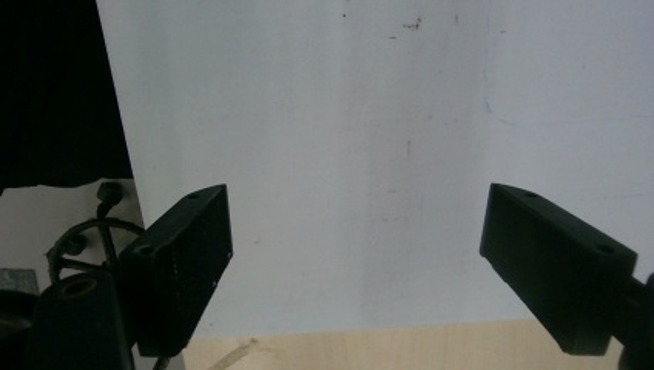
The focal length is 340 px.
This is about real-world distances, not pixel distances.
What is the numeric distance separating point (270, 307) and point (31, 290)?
1194mm

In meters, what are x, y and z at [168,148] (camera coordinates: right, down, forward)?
(-0.134, -0.030, 0.284)

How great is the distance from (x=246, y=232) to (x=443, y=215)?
18.2 cm

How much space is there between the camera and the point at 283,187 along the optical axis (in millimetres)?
296

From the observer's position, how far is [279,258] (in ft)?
1.03

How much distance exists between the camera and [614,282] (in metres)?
0.07

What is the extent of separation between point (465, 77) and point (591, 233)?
0.752 ft

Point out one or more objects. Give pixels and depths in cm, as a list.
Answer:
- white sheet (358, 232): 31.0 cm

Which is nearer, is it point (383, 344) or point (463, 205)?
point (463, 205)

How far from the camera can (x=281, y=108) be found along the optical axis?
0.28 meters

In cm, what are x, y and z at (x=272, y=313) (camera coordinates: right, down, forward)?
(-5.4, 12.8, 33.1)

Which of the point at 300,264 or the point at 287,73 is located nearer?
the point at 287,73

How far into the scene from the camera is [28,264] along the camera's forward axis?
1.06 m

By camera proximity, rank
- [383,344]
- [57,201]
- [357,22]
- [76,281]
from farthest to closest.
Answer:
[57,201], [383,344], [357,22], [76,281]

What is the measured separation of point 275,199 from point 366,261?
0.10 metres

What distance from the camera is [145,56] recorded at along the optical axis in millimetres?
262

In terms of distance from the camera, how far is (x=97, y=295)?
0.06m

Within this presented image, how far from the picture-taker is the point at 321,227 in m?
0.31
